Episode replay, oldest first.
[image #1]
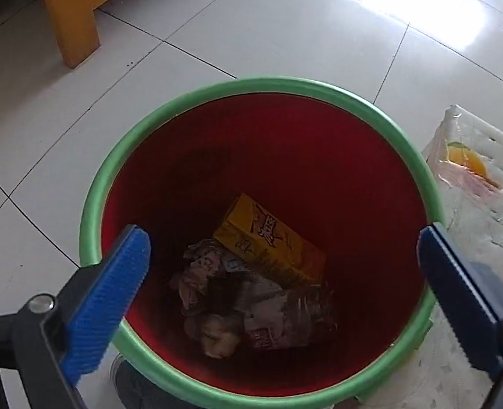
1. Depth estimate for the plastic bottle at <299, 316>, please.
33.6 cm.
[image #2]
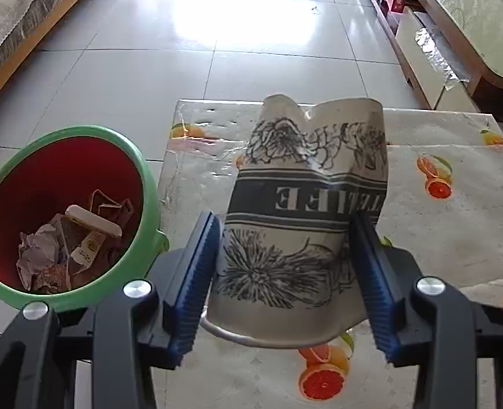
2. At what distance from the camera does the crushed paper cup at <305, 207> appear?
10.5 cm.
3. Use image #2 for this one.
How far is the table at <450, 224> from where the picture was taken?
40.2 cm.
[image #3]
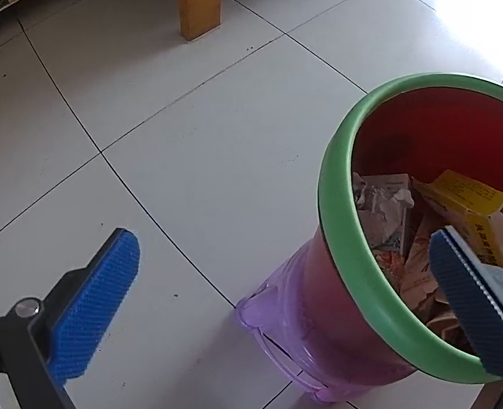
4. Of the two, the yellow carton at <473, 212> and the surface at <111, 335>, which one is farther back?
The surface at <111, 335>.
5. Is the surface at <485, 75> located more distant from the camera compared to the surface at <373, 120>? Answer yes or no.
Yes.
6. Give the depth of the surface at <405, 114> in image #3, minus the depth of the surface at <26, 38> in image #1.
-59.7 cm.
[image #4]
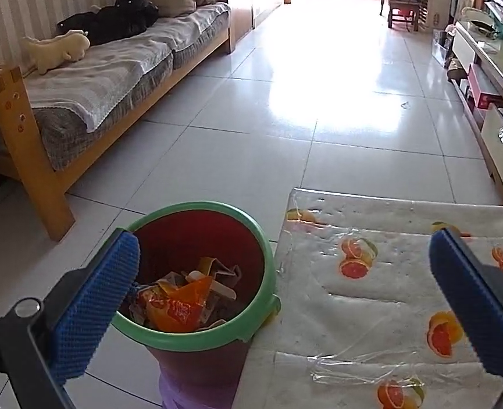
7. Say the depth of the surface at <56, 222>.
110.9 cm.
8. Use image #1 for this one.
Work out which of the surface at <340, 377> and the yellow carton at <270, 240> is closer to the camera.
The surface at <340, 377>.
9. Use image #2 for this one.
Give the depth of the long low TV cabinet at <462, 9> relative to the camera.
90.0 cm.
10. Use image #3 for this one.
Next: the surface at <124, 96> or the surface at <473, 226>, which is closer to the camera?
The surface at <473, 226>.
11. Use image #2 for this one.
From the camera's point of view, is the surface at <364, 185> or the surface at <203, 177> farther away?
The surface at <203, 177>.
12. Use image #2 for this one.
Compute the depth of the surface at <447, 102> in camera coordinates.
95.8 cm.
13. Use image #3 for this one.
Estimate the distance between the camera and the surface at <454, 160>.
32.5 cm.
